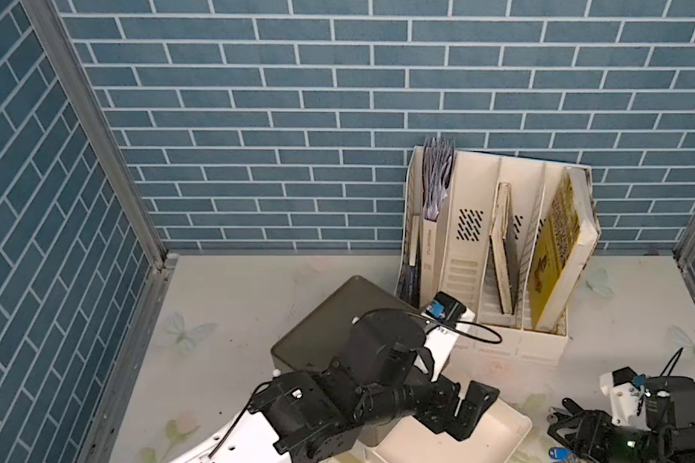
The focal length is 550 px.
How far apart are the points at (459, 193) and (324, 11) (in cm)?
40.1
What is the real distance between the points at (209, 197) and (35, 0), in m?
0.432
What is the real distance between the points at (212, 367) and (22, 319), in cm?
33.7
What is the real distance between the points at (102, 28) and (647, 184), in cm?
103.5
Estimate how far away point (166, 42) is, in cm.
90.8
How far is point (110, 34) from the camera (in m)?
0.897
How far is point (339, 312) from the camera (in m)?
0.868
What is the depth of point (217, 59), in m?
0.929
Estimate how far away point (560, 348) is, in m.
1.018
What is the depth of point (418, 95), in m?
0.982
